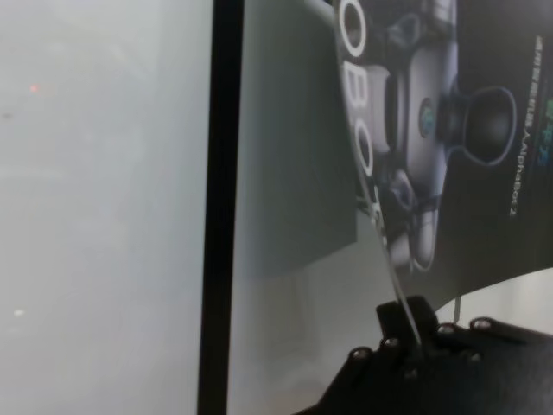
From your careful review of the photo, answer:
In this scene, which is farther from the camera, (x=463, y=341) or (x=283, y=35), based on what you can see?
(x=283, y=35)

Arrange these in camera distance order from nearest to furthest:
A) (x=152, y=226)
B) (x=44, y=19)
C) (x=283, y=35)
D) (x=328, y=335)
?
(x=44, y=19) → (x=152, y=226) → (x=283, y=35) → (x=328, y=335)

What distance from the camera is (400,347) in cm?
16.0

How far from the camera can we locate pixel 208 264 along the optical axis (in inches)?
7.43

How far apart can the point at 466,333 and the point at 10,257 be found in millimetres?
130

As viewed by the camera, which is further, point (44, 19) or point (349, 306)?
point (349, 306)

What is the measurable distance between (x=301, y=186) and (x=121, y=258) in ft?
0.295

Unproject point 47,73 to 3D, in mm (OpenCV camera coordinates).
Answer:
(-64, -39, 142)

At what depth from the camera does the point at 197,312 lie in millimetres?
187

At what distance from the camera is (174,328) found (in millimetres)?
180

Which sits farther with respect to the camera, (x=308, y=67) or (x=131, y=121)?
(x=308, y=67)

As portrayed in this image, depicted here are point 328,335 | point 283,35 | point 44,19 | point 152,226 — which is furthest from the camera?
point 328,335

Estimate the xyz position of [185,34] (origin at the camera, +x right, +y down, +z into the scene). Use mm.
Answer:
(-32, -61, 173)

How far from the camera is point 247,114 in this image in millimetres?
197

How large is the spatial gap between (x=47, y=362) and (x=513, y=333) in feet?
0.437

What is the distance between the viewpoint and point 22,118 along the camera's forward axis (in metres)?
0.138

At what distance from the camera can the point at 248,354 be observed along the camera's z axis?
20.9 centimetres

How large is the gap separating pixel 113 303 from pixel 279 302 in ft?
0.257

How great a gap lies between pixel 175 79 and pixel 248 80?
0.033 metres

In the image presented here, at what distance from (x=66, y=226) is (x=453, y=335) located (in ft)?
0.387

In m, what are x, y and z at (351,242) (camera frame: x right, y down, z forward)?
(0.034, 0.013, 0.258)

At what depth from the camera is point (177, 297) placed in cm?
18.0

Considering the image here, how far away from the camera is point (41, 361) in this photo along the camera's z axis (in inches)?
5.79
